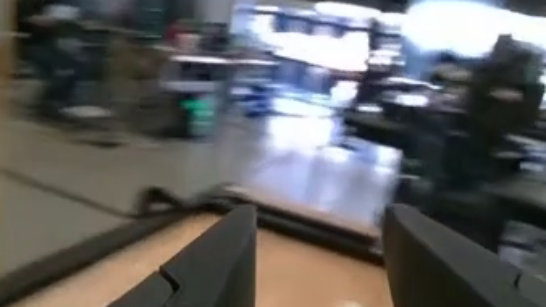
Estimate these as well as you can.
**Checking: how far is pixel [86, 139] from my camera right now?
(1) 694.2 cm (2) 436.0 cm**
2

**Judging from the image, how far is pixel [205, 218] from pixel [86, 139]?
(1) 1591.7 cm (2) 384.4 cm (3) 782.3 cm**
2

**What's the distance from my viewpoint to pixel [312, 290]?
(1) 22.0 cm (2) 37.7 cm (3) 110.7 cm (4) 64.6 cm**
4

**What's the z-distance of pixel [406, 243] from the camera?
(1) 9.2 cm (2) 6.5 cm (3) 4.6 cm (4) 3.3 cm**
1

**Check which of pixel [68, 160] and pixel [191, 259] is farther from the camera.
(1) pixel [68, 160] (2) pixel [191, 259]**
1

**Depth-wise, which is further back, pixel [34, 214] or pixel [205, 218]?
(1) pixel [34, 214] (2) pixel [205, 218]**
1

